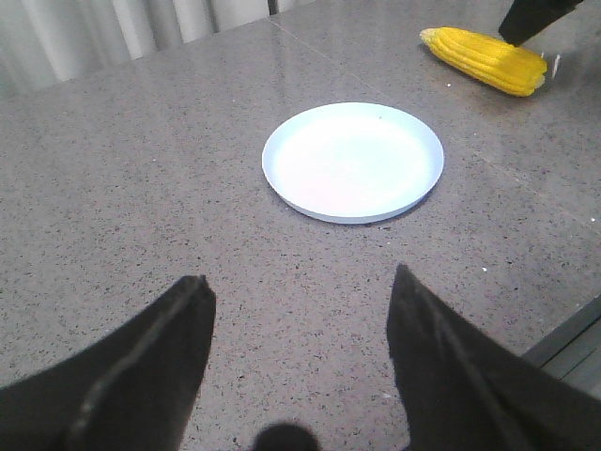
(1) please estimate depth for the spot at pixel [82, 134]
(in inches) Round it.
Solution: 22 inches
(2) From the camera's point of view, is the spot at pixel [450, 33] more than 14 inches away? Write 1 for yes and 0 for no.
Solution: 1
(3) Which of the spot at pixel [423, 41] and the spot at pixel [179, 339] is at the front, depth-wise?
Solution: the spot at pixel [179, 339]
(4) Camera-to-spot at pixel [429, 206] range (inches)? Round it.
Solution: 17 inches
